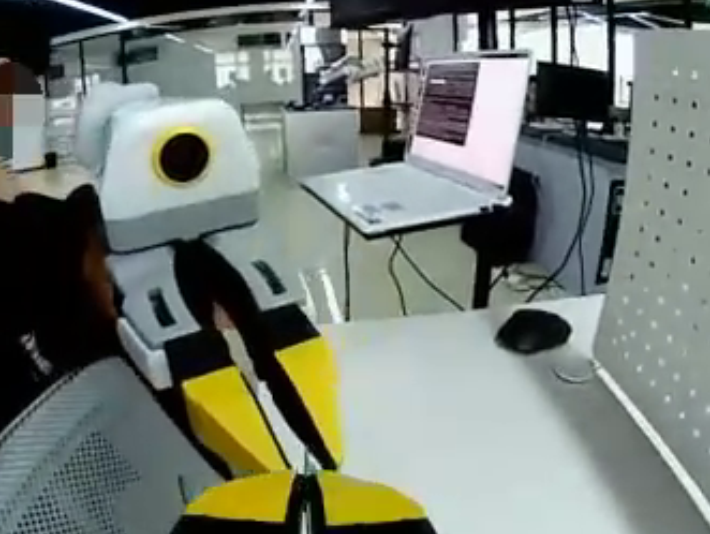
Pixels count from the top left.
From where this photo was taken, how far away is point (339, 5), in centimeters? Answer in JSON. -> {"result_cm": 84.0}
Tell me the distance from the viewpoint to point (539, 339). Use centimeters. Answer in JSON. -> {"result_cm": 51.9}
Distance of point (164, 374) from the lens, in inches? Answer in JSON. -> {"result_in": 5.9}
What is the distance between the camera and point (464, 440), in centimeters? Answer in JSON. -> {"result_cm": 39.1}
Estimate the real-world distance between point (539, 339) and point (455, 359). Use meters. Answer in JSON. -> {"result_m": 0.110}
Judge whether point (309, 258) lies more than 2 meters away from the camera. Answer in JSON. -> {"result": true}
